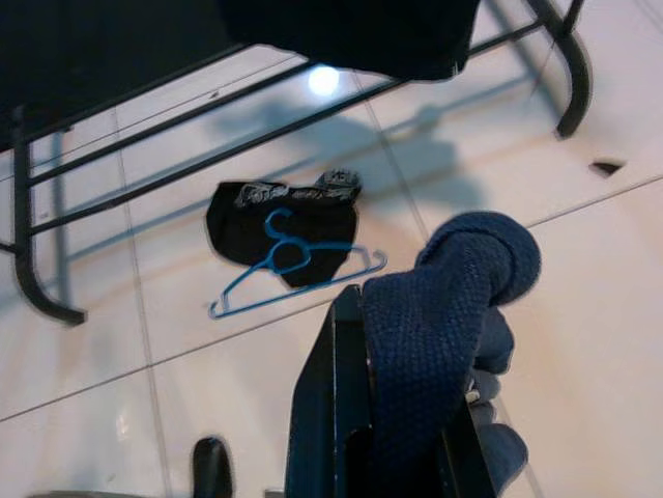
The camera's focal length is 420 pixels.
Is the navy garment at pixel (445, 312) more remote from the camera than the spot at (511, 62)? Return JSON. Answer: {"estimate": false}
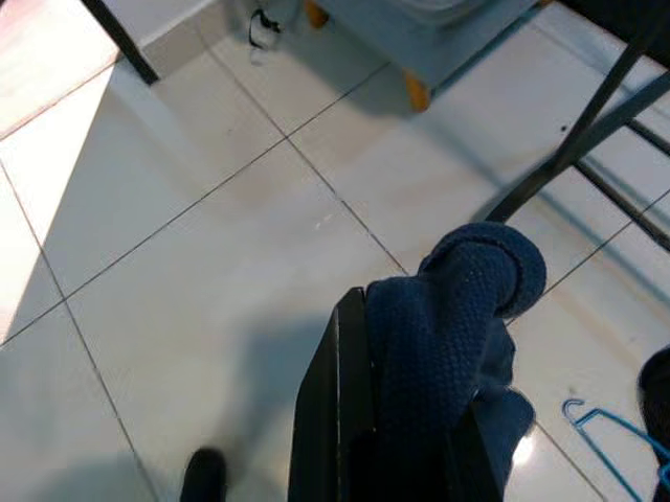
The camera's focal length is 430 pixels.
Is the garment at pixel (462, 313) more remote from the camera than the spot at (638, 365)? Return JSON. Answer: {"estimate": false}
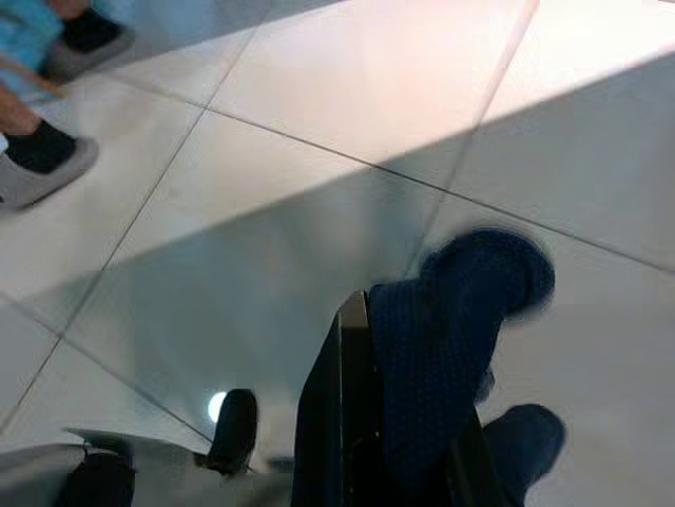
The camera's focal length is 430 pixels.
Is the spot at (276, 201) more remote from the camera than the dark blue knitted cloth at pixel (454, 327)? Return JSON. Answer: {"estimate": true}
